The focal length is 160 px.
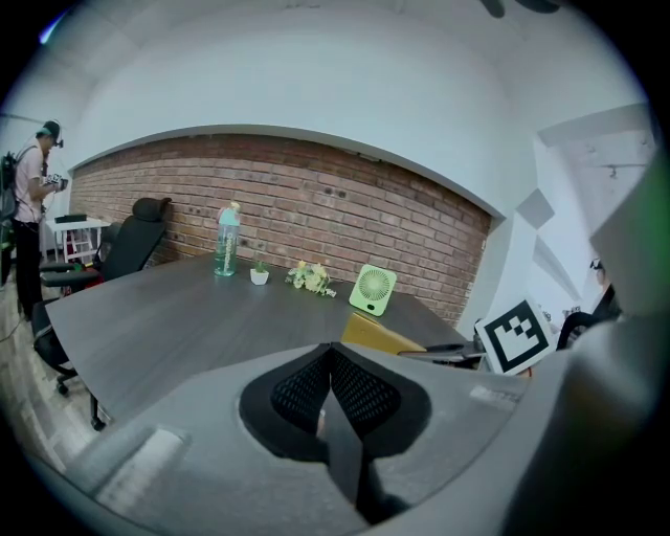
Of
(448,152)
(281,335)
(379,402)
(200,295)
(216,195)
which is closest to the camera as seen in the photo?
(379,402)

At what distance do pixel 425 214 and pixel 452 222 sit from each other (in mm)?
218

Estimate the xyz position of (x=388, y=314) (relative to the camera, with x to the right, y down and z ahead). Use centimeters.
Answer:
(21.4, 19.0, 58.3)

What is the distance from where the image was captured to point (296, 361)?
82mm

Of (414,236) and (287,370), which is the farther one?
(414,236)

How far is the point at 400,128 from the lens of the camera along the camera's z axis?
0.60 m

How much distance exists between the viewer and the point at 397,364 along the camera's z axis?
0.08m

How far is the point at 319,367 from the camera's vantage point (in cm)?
8.9

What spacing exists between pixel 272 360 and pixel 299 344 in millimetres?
271

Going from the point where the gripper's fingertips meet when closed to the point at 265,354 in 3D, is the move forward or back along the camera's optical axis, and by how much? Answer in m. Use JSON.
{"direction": "forward", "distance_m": 0.156}

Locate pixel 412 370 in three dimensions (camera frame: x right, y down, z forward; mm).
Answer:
(41, 55, 69)

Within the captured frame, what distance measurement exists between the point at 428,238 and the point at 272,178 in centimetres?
95.6

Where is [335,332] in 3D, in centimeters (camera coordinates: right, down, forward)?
(0.4, 17.6, 40.0)

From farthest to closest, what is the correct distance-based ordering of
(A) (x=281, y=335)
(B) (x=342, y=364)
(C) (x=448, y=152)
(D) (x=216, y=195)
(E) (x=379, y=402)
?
(D) (x=216, y=195) → (C) (x=448, y=152) → (A) (x=281, y=335) → (B) (x=342, y=364) → (E) (x=379, y=402)

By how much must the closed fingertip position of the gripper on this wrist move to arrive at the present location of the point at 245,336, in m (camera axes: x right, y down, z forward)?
(-0.195, 0.097, 0.184)

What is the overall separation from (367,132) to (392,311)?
2.690ft

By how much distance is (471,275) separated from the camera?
36.79 inches

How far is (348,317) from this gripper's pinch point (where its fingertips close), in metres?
0.40

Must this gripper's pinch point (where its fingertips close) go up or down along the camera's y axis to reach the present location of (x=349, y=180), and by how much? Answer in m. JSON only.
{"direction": "up", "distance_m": 0.510}

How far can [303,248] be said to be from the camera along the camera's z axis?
84.0cm

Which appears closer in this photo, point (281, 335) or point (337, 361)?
point (337, 361)

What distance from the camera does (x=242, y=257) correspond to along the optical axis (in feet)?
2.72

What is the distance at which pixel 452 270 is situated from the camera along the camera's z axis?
0.92 meters

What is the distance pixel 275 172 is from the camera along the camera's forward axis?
74.8 centimetres

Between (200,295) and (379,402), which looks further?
(200,295)

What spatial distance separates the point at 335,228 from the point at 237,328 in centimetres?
66.1

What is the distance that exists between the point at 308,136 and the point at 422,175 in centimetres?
63.4
